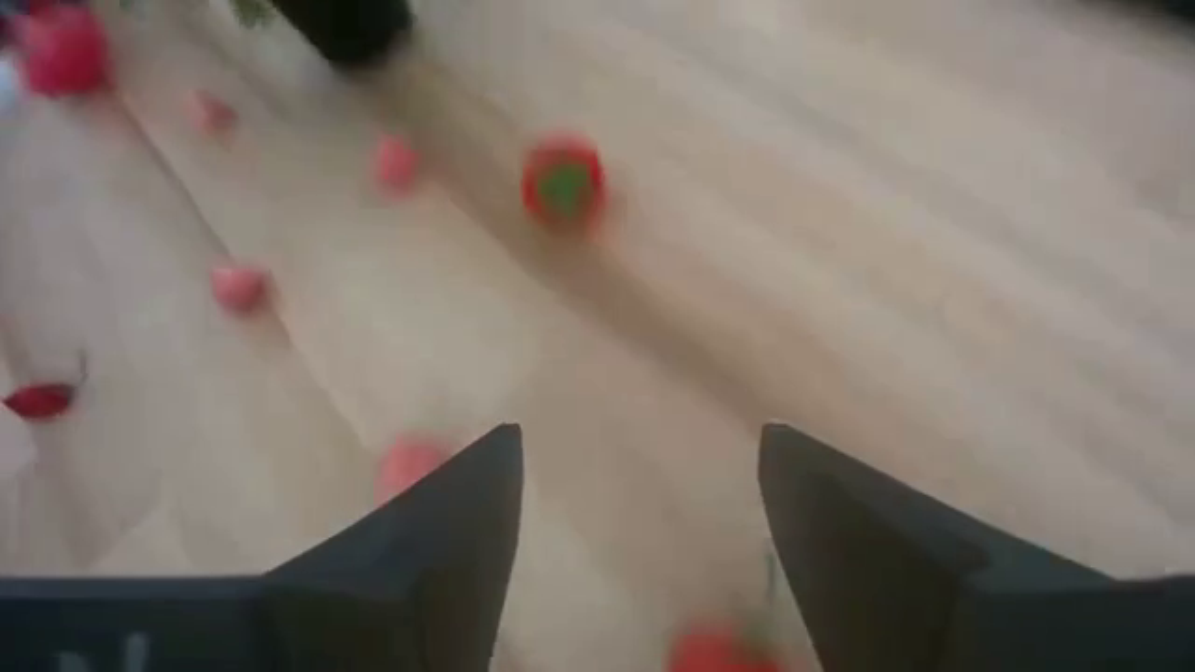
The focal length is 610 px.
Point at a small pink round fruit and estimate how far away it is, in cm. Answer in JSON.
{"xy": [238, 280], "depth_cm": 32.0}
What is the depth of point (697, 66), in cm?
31.7
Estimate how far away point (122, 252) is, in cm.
36.4
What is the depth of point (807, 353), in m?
0.245
